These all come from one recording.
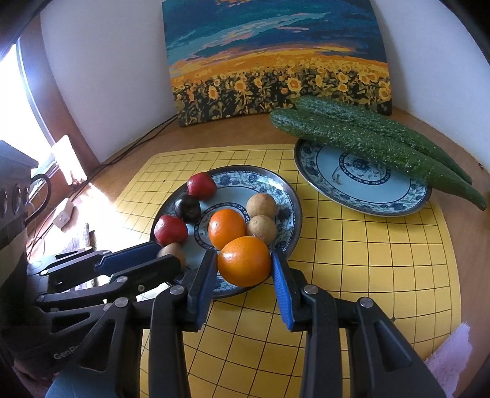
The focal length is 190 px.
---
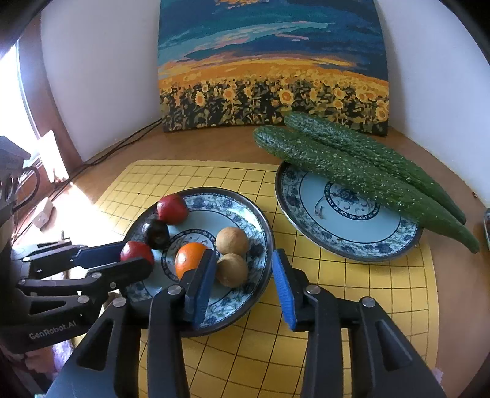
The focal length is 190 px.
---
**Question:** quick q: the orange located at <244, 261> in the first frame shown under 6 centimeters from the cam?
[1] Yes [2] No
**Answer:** 2

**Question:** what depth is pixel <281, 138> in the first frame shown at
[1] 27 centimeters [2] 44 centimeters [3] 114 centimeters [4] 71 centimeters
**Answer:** 1

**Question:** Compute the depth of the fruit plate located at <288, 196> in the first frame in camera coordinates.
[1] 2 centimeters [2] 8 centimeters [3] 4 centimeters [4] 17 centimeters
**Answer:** 4

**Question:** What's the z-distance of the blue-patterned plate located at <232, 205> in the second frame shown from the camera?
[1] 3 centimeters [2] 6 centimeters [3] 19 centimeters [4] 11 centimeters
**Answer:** 3

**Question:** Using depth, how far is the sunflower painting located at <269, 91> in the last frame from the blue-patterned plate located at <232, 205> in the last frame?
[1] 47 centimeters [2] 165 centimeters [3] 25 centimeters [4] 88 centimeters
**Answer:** 3

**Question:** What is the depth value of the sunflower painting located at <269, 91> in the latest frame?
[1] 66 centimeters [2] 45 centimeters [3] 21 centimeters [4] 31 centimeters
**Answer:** 4

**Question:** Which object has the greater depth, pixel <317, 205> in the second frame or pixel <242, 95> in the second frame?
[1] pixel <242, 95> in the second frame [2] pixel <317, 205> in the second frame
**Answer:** 1

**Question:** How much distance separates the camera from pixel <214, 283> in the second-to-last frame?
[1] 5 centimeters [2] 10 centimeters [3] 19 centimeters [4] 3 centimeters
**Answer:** 2

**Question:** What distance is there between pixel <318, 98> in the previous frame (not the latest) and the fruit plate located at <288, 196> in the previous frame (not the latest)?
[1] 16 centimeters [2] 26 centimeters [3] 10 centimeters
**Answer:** 1

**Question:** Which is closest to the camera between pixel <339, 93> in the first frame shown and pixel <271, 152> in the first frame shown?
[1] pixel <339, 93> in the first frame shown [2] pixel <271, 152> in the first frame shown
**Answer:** 2

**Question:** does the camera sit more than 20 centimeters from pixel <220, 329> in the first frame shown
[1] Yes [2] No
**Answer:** 2

